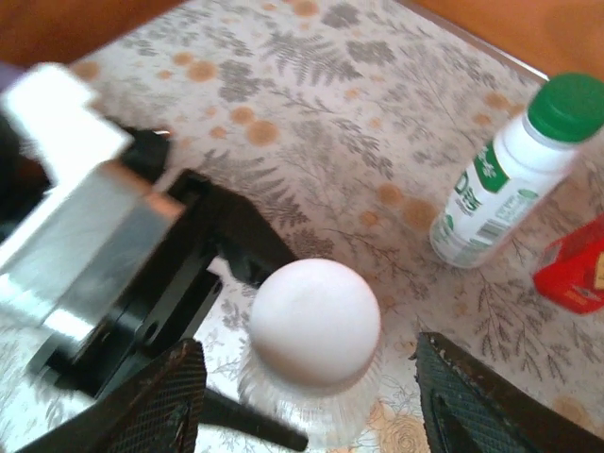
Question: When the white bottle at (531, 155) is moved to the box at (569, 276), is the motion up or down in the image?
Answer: down

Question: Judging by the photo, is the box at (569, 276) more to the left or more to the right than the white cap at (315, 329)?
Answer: right

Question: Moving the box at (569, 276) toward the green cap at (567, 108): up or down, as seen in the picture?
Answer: up

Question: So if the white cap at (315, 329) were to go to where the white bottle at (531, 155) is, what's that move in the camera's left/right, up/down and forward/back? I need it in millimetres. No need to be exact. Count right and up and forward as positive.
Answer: [139, 74, 125]

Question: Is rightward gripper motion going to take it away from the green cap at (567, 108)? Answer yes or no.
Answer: No

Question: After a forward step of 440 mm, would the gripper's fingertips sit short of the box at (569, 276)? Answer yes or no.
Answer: No

